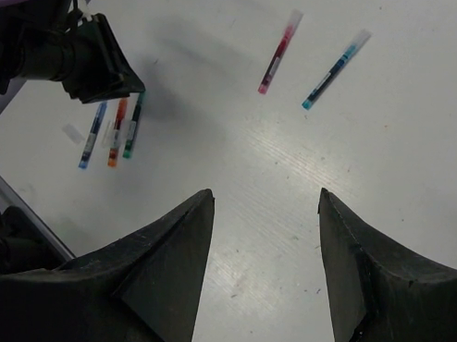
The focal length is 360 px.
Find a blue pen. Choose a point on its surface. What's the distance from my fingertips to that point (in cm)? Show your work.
Where the fingertips would meet: pixel (263, 199), depth: about 14.9 cm
Blue pen: pixel (364, 36), depth: about 51.7 cm
Forward = object depth - fingertip depth = 51.7 - 14.9 = 36.8 cm
Right of the fingertips: about 13.0 cm
Down from the fingertips: about -18.6 cm
Straight-line distance = sqrt(forward^2 + right^2 + down^2) = sqrt(36.8^2 + 13.0^2 + (-18.6)^2) = 43.2 cm
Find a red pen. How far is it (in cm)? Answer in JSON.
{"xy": [295, 18], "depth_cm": 55.4}
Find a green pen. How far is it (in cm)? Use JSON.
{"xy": [133, 128], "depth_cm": 57.2}
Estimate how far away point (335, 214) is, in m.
0.115
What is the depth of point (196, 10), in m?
0.608
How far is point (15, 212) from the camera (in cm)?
57.2
